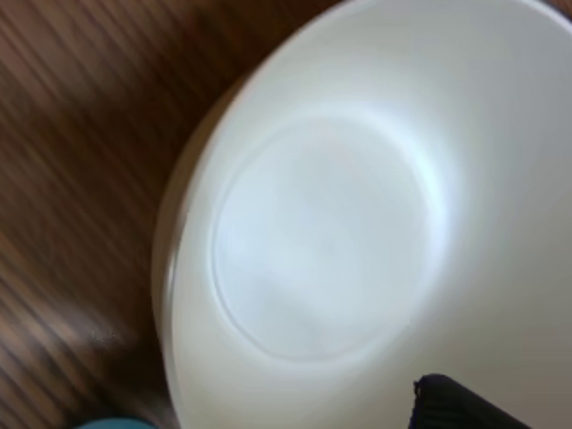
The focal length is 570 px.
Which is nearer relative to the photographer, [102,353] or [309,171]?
[102,353]

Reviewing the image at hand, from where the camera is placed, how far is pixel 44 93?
17.0 cm

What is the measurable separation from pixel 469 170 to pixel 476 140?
14 mm

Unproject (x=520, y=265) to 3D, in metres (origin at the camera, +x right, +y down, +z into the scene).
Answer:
(0.087, 0.019, 0.232)

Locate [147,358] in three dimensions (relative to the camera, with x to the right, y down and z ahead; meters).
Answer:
(-0.050, 0.051, 0.199)

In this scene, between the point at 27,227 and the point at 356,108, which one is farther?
the point at 356,108

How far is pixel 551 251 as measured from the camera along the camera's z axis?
0.735 feet

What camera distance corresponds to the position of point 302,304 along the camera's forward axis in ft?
0.741

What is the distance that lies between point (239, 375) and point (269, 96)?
10.1 cm

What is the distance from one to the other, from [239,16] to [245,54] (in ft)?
0.044

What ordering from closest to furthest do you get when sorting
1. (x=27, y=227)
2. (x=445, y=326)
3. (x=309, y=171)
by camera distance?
1. (x=27, y=227)
2. (x=309, y=171)
3. (x=445, y=326)

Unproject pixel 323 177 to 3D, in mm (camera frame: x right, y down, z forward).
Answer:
(13, -14, 221)

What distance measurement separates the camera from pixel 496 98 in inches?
8.20

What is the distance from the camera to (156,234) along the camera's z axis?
191mm

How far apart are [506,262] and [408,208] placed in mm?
41

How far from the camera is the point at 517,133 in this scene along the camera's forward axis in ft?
0.702

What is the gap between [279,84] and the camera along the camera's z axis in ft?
0.630

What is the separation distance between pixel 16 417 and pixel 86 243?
0.207 feet

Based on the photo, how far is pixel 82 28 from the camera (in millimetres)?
172

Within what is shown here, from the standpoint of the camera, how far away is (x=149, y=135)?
0.188 metres

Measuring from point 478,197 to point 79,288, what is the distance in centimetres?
15.7

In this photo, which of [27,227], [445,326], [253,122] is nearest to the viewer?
[27,227]
